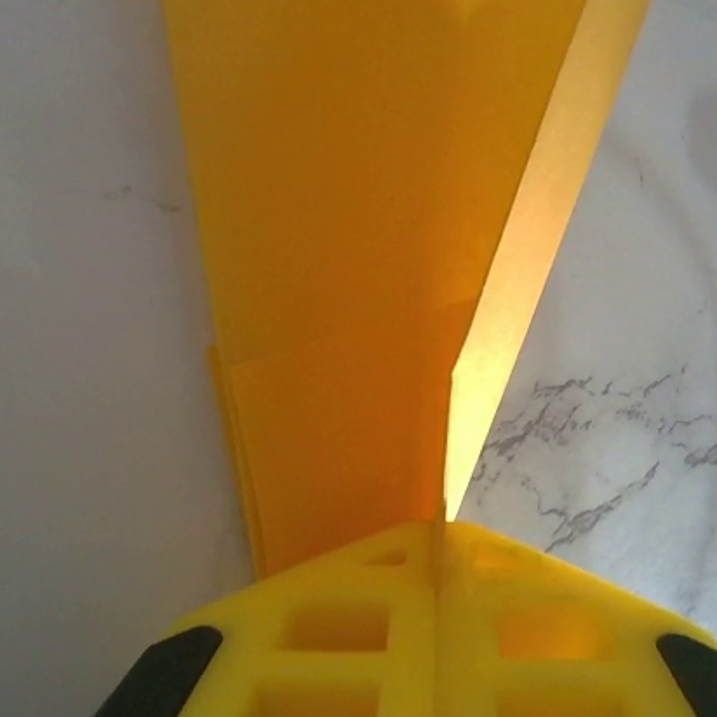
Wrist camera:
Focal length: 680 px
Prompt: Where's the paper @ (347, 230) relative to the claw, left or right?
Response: Left

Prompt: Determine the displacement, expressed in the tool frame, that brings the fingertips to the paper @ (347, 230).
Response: Left 1.2 cm, then up 4.3 cm, then forward 1.3 cm

